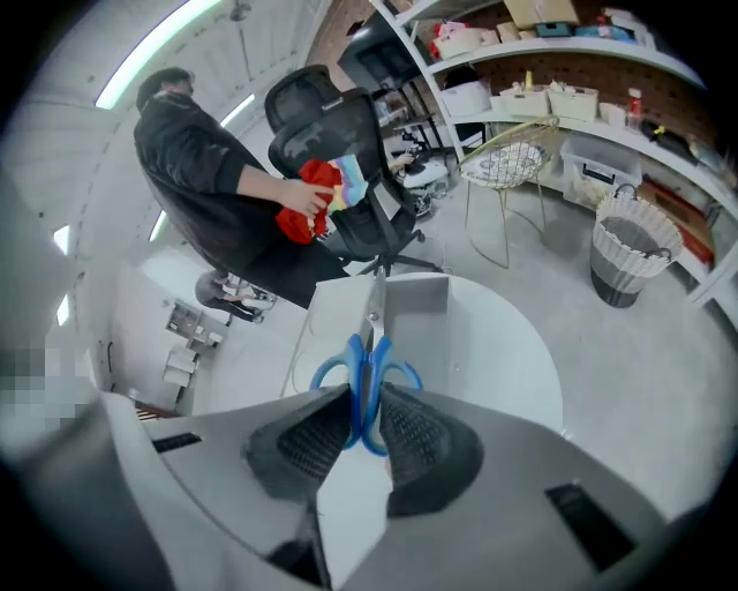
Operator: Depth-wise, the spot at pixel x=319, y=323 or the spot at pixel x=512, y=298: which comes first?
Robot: The spot at pixel x=319, y=323.
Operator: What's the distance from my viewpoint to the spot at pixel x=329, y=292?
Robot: 32.4 centimeters.
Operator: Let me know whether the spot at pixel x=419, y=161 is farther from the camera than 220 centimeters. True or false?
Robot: False.
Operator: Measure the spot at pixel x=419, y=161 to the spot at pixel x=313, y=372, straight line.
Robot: 184.5 centimeters.
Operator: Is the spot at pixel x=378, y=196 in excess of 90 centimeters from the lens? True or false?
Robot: False.
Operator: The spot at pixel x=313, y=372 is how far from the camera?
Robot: 25.4 centimeters.
